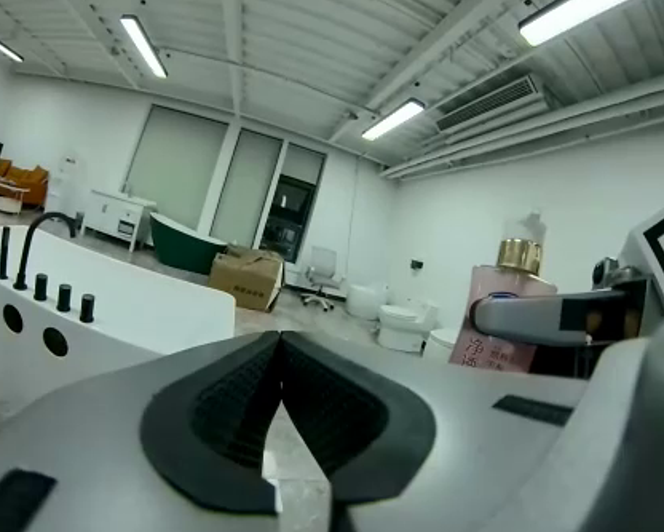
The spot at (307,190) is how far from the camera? It's roughly 4177mm from the lens.
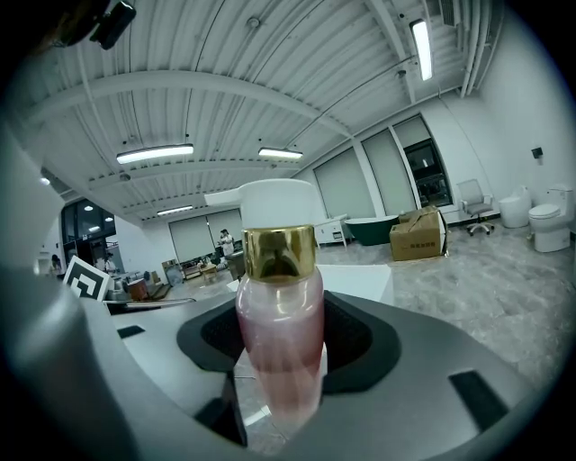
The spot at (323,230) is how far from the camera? It's roughly 3872mm from the lens.
